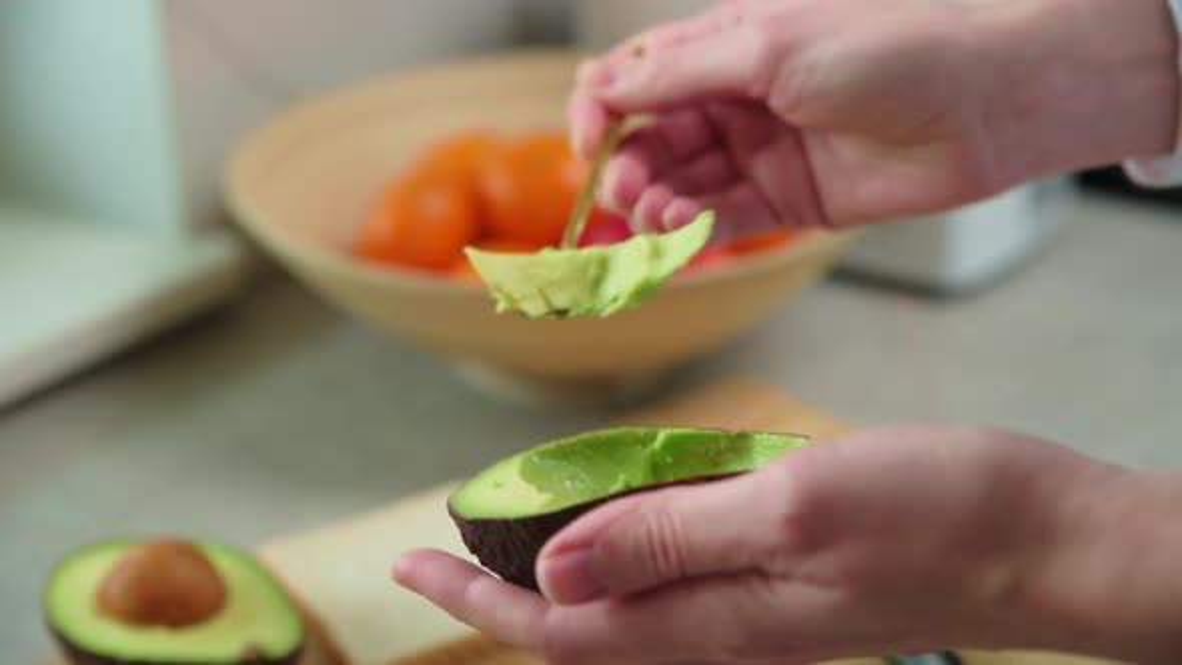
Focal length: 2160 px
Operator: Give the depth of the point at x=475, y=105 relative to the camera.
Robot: Around 108.6 cm
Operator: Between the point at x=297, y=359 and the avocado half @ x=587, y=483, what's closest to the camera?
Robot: The avocado half @ x=587, y=483
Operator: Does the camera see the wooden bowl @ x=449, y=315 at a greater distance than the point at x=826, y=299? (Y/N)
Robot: N
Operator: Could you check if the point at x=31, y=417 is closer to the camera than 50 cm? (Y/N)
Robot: N
